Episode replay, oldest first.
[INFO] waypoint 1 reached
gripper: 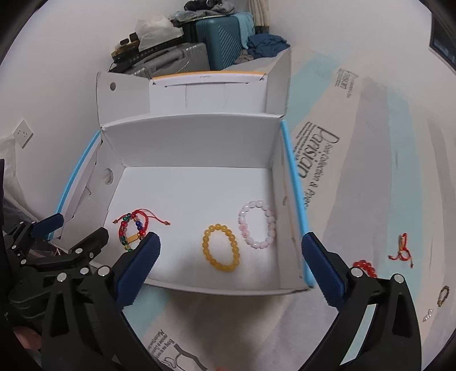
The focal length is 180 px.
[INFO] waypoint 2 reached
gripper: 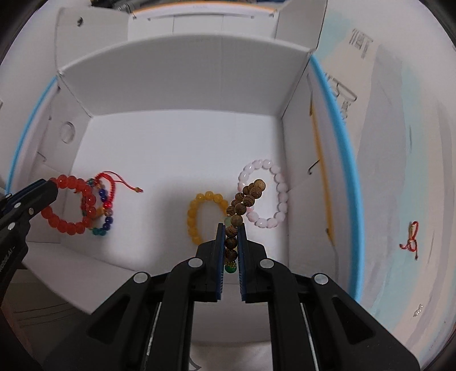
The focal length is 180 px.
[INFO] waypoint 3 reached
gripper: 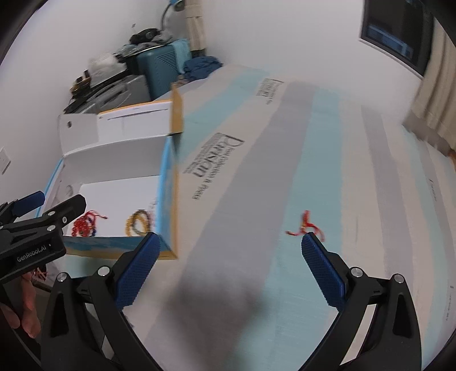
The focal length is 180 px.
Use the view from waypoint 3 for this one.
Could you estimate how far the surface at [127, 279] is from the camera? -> That's 6.3 cm.
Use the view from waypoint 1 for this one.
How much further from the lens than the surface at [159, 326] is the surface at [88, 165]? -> I'd say 4.6 cm.
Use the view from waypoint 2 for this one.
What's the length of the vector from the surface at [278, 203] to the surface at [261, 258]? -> About 12.8 cm.
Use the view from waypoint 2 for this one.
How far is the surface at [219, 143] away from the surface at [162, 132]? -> The distance is about 8.1 cm.
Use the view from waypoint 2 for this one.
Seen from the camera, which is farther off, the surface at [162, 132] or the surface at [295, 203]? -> The surface at [162, 132] is the farther one.
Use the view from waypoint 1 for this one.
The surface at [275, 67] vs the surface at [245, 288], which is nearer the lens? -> Should be the surface at [245, 288].
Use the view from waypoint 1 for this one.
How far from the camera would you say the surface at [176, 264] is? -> Approximately 24.2 cm.
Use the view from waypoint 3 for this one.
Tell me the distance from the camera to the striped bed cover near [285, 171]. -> Around 46.6 cm.
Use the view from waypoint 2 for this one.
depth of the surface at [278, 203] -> I'd estimate 20.2 cm.
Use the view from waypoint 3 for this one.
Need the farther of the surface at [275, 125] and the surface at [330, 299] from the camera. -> The surface at [275, 125] is farther.
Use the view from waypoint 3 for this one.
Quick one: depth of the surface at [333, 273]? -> That's 6.7 cm.
